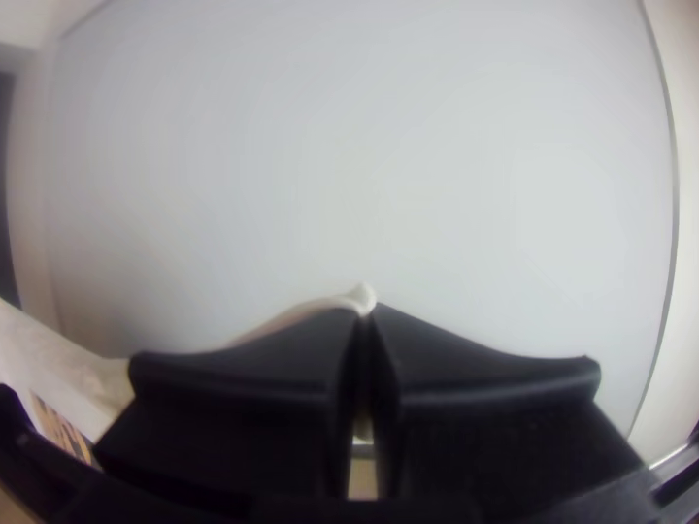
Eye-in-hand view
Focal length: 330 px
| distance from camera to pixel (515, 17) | 17.0 inches. |
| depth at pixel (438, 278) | 20.9 inches. |
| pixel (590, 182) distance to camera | 18.8 inches. |
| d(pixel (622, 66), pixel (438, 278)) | 23.0 inches. |
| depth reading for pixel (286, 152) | 20.2 inches. |
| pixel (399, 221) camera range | 20.4 inches. |
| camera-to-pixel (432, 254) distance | 20.7 inches. |
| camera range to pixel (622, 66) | 16.1 inches. |
